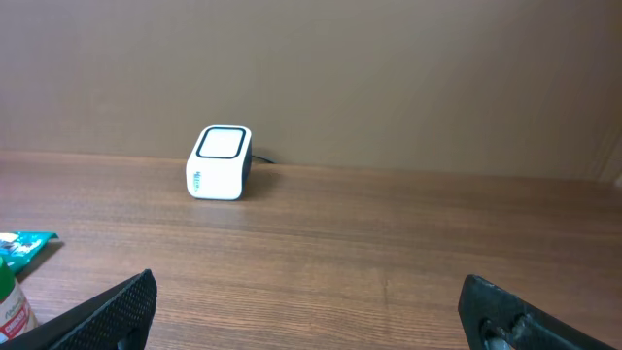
Q: Is the gripper located right or left of the can at (17,321) in the camera view?
A: Right.
Q: In camera depth, does carrying the can at (17,321) to the teal pouch at (22,244) take it farther from the lens or closer to the lens?
A: Farther.
Q: The direction from the teal pouch at (22,244) to the can at (17,321) in the image: down or up?
A: Down.
Q: Are the fingers to the left of the teal pouch at (22,244)?
A: No.
